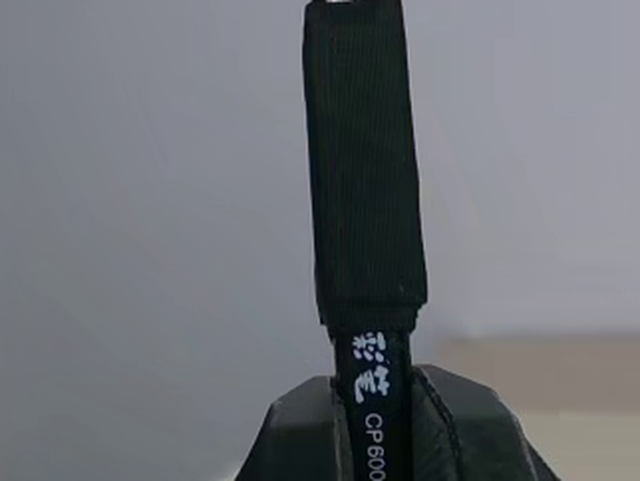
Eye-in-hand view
What's the range from the camera to the red marker at pixel (364, 205)? (in cm)
=> 9.4
How far is the point at (388, 80) from me, looking through this camera? (in cm)
=> 9.9
please estimate depth for the point at (438, 384)
(in cm)
=> 8.9
Could you estimate how far the point at (372, 472) is from the camera? (in cm)
=> 8.8
I need to know if the point at (416, 474) is closer than 20 cm to the camera. (yes/no)
=> Yes.
